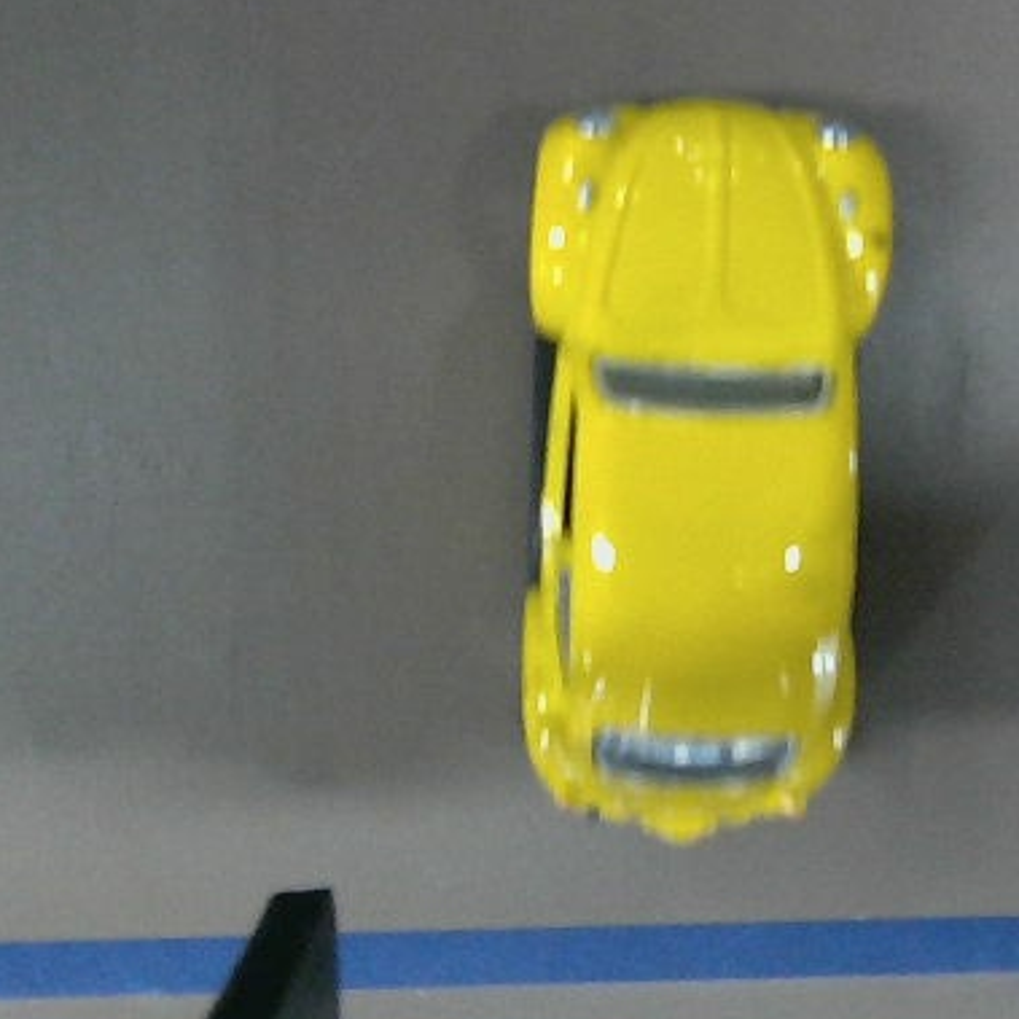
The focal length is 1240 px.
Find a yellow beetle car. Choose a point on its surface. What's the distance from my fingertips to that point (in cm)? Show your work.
Where the fingertips would meet: pixel (695, 913), depth ~ 16.0 cm
Yellow beetle car: pixel (708, 232), depth ~ 15.9 cm
Ahead = object depth - fingertip depth = 15.9 - 16.0 = -0.1 cm
Right of the fingertips ~ 0.2 cm
Down from the fingertips ~ -8.8 cm
Total distance = sqrt(ahead**2 + right**2 + down**2) = sqrt((-0.1)**2 + 0.2**2 + (-8.8)**2) = 8.8 cm
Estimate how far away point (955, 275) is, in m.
0.192
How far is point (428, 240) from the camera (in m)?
0.190
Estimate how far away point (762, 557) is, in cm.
16.1
